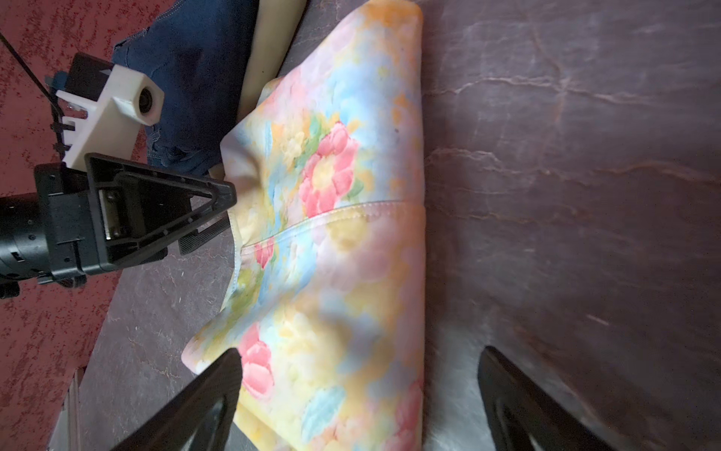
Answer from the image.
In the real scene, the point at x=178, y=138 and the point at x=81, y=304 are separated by 47.7 cm, point to point.
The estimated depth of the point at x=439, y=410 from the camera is 12.2 cm.
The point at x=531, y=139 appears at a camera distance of 12.3 cm.
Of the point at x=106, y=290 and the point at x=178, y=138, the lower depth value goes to the point at x=178, y=138.
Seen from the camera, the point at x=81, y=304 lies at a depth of 48.9 cm.
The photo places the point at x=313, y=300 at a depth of 11.9 cm.
